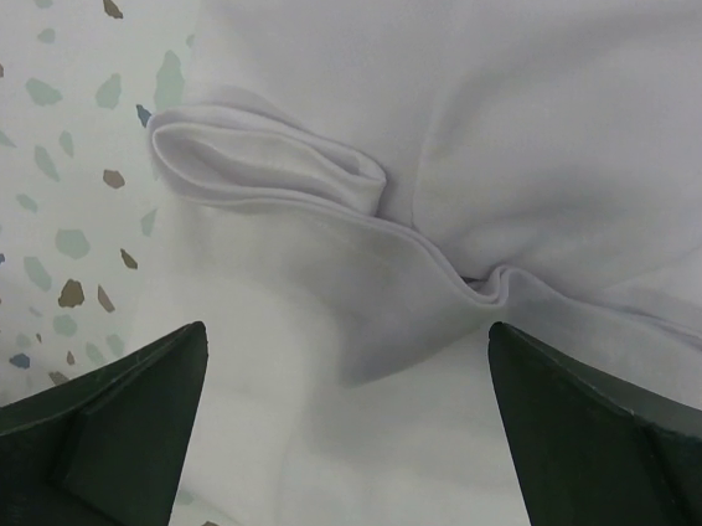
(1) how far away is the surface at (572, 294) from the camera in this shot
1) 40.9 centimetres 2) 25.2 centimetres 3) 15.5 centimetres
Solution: 3
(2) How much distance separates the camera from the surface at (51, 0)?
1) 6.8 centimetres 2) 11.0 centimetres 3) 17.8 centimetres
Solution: 3
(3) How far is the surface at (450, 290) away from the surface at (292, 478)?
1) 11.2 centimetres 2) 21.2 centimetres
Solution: 1
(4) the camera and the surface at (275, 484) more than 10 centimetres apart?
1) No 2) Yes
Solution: 2
